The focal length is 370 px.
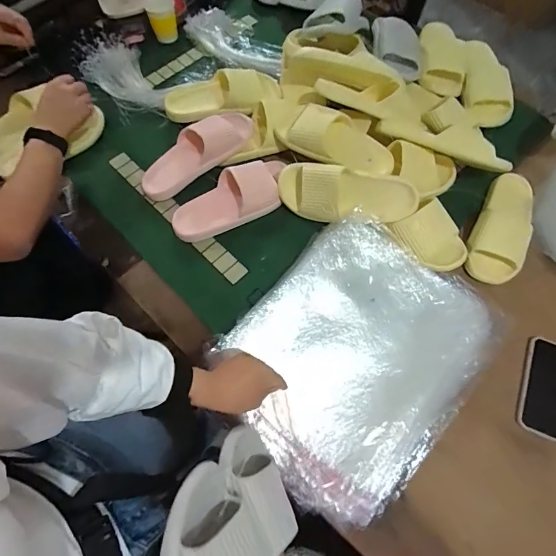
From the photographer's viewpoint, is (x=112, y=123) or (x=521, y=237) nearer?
(x=521, y=237)

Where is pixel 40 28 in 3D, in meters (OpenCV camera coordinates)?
(-0.491, -0.517, 0.765)

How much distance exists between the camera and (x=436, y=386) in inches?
22.95

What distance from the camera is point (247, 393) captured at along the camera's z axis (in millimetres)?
475

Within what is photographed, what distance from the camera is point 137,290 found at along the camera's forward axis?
667mm

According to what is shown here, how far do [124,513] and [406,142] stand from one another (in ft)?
2.317

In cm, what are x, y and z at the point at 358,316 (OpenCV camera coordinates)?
(13.8, 6.5, 62.9)

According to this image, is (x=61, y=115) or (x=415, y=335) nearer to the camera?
(x=415, y=335)

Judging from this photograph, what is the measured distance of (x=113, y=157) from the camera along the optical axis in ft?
2.532

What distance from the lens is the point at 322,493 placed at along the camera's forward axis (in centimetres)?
55.0

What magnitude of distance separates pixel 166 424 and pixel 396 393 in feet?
1.230

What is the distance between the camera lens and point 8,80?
82.4 cm

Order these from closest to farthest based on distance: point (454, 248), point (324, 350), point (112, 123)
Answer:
1. point (324, 350)
2. point (454, 248)
3. point (112, 123)

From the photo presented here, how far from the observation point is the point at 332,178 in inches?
26.00

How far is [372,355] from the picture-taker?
0.610m

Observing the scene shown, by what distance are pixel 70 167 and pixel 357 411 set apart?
0.728 m

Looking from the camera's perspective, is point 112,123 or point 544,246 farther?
point 112,123

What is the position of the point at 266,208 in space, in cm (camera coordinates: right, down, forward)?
(-2.2, -13.7, 72.3)

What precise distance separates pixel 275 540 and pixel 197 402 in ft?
0.549

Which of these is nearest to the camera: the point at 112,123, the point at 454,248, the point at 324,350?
the point at 324,350

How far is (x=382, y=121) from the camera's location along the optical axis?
69.6 centimetres

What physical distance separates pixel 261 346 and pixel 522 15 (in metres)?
1.969

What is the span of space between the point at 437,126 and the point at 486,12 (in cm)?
124.1
